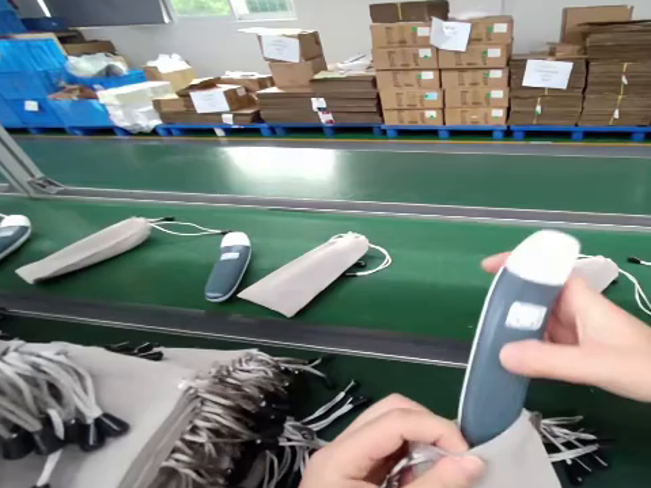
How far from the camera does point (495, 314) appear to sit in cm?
21.9

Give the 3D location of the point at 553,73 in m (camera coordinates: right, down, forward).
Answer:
(1.624, -1.660, 2.815)

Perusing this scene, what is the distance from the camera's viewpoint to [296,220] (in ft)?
2.402

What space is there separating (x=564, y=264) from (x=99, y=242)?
68.3 cm

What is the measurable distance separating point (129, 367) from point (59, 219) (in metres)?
0.840

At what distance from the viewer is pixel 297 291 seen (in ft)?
1.738

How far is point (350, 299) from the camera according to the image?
545mm

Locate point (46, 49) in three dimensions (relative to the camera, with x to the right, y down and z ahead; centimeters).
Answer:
(-248.8, -241.7, 491.4)

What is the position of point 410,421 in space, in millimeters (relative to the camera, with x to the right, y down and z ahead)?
(42, 119, 211)

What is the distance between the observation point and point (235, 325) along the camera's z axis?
530 millimetres

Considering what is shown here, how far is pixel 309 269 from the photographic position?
21.56 inches

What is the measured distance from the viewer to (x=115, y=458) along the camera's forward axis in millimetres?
248

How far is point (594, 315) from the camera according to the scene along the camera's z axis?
7.88 inches

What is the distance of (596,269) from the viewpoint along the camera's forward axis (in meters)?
0.425

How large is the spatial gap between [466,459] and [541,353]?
0.258 feet
